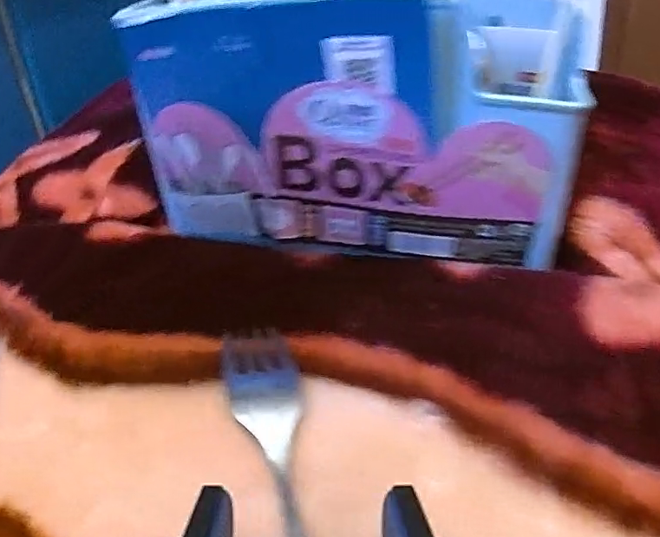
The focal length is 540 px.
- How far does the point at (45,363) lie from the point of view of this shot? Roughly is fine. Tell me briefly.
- It's 7 inches away.
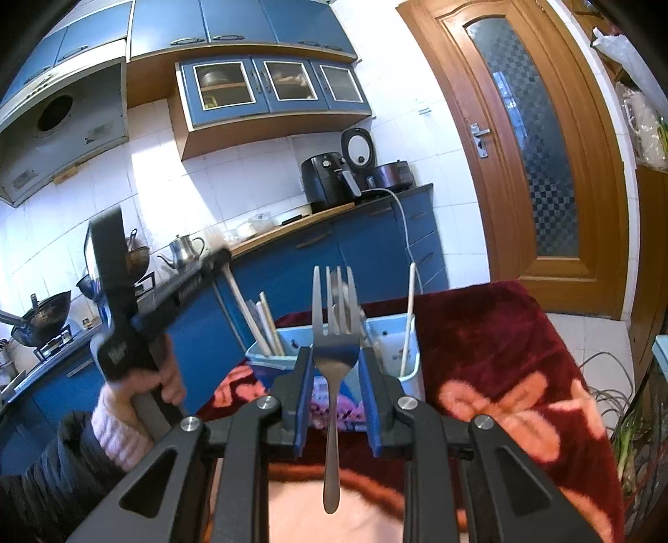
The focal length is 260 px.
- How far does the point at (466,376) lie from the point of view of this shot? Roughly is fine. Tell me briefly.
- It's 11 inches away.
